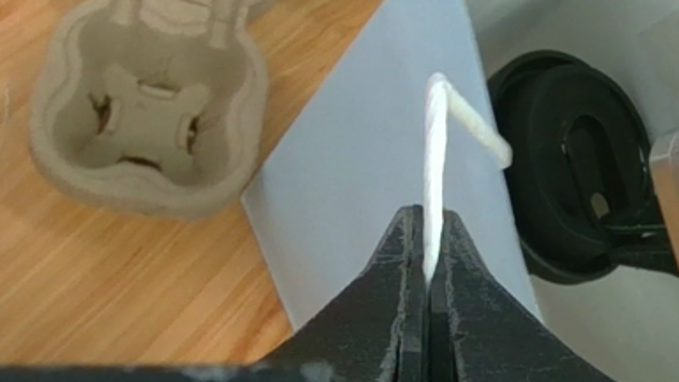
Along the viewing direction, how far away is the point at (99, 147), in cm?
It's roughly 40.3 cm from the lens.
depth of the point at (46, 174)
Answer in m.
Around 0.363 m.
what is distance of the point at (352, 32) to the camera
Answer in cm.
49.2 cm.
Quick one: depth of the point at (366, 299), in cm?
Depth: 9.7 cm.
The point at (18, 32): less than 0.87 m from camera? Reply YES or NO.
YES.
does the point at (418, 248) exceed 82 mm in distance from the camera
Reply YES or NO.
YES.
